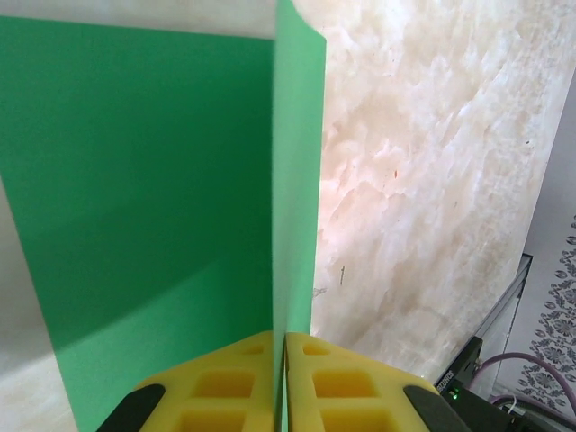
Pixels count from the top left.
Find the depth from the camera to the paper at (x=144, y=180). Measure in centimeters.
Approx. 9 centimeters

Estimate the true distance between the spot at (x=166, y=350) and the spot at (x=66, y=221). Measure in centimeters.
Approx. 5 centimeters

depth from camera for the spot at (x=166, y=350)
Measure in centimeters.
Approx. 11 centimeters

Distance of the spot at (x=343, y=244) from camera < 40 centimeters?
Yes

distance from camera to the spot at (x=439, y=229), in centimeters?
Approx. 25 centimeters

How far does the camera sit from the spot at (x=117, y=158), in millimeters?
Approx. 84 millimeters

